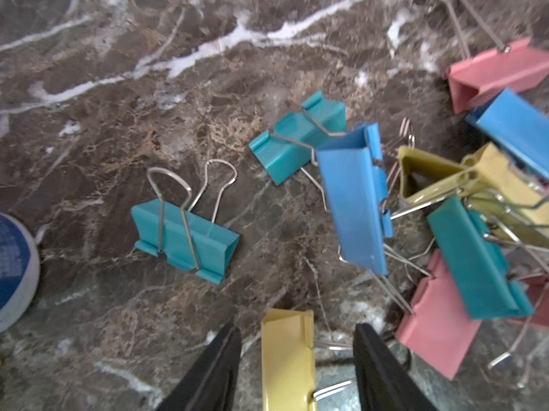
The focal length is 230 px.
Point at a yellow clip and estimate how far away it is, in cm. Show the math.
Position in the image: (287, 327)
Edges: (261, 360), (314, 359)
Size in pixels = sqrt((314 - 261)^2 + (360 - 359)^2) = 53 px
Real size ≈ 2.6 cm
Distance = focal length * real size / size in pixels = 230 * 2.6 / 53 = 11.3 cm
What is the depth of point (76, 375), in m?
0.126
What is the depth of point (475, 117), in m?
0.124
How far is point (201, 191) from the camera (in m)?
0.134
